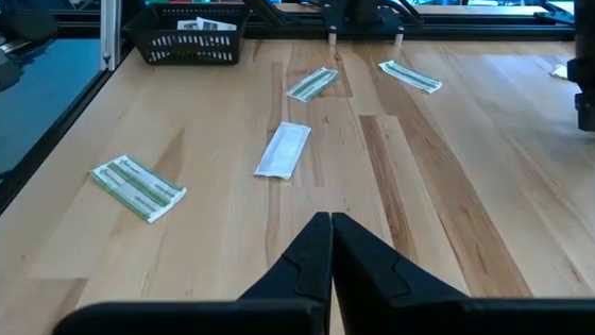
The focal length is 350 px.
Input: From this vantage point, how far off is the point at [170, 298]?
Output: 9.1 inches
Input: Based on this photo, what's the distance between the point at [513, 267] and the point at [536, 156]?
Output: 6.0 inches
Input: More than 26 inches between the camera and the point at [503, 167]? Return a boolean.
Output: False
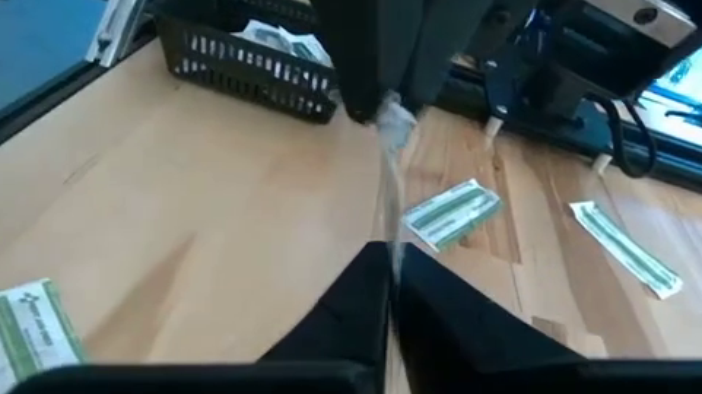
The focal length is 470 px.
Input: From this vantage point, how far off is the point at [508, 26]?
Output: 5.2 inches
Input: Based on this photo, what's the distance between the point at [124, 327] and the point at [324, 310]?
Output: 6.5 inches
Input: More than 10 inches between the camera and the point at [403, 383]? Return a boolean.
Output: False
